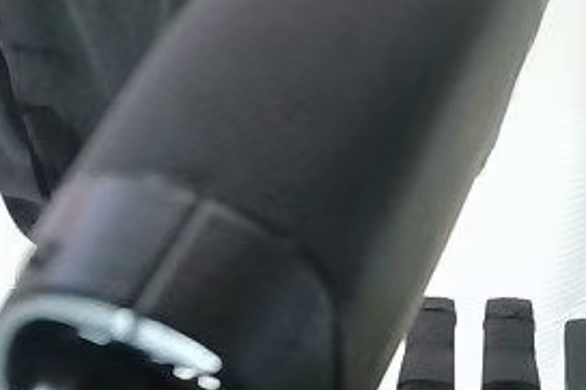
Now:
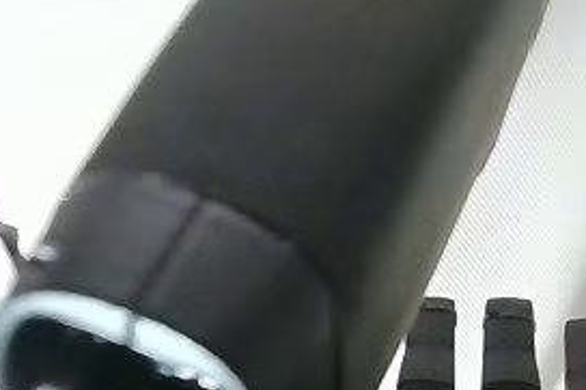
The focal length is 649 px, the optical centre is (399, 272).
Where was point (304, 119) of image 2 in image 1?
on the gripper
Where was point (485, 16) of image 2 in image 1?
on the gripper
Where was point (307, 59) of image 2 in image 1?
on the gripper
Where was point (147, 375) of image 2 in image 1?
on the gripper
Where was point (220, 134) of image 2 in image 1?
on the gripper
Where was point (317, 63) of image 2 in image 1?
on the gripper
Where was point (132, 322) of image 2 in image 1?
on the gripper
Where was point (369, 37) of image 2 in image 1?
on the gripper
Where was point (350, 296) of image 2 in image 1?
on the gripper
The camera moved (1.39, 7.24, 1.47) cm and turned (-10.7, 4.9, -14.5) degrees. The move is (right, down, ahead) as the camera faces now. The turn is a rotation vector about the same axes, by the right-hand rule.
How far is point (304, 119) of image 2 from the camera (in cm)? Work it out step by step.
In image 1: it moves with the camera, so can't triangulate
Depth by eye: about 5.6 cm
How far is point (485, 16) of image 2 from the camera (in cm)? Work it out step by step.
In image 1: it moves with the camera, so can't triangulate
Depth by eye: about 7.2 cm
